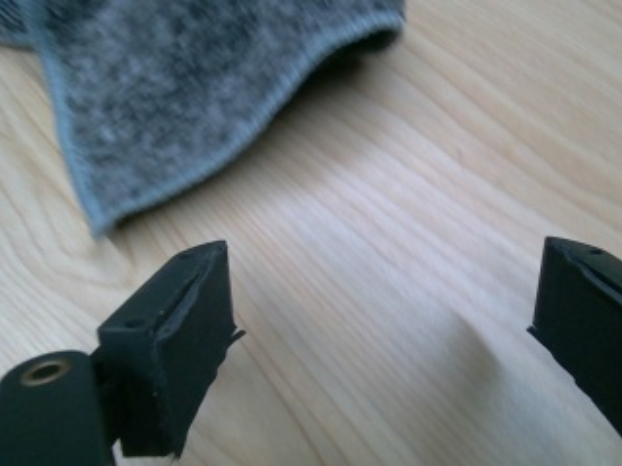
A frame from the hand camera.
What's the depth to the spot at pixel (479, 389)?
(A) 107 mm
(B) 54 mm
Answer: A
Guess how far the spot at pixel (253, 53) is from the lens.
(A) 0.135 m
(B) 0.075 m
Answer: A
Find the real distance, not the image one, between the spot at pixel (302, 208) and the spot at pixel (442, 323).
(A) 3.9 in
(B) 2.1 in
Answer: B
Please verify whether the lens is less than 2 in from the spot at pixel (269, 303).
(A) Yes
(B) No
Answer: B
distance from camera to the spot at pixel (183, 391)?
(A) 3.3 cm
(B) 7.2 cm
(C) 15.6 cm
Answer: B
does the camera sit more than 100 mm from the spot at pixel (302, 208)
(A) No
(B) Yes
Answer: B
